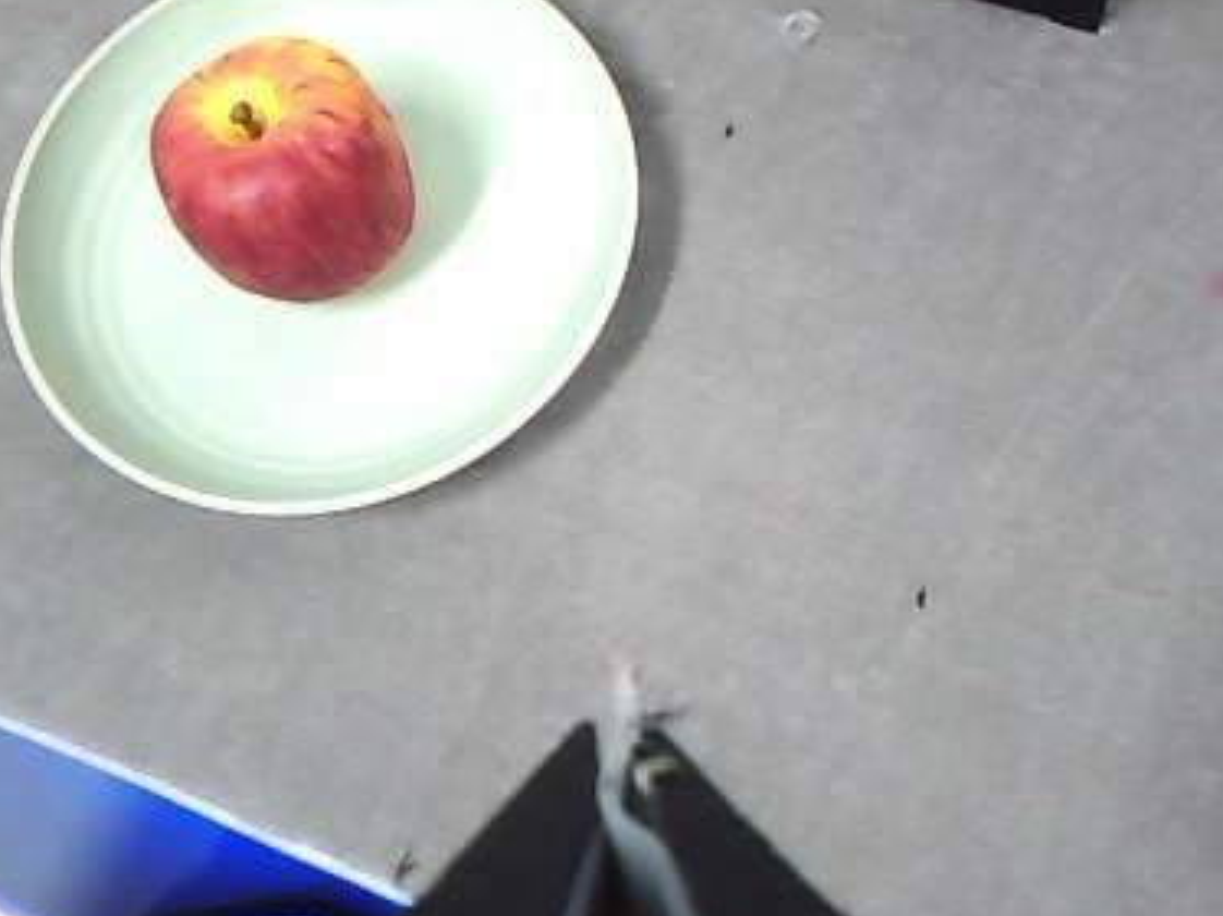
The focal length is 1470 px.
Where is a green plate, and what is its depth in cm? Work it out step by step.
Location: (237, 400)
Endpoints: (4, 227), (632, 227)
Span in pixels = 632 - 4 = 628 px
Actual span ~ 19.7 cm
Depth = focal length * actual span / span in pixels = 1470 * 19.7 / 628 = 46.1 cm
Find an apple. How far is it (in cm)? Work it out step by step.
Location: (279, 155)
Endpoints: (224, 53), (344, 293)
Span in pixels = sqrt((344 - 224)**2 + (293 - 53)**2) = 268 px
Actual span ~ 7.5 cm
Depth = focal length * actual span / span in pixels = 1470 * 7.5 / 268 = 41.1 cm
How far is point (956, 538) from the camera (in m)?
0.42
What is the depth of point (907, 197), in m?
0.46
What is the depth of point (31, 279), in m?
0.46
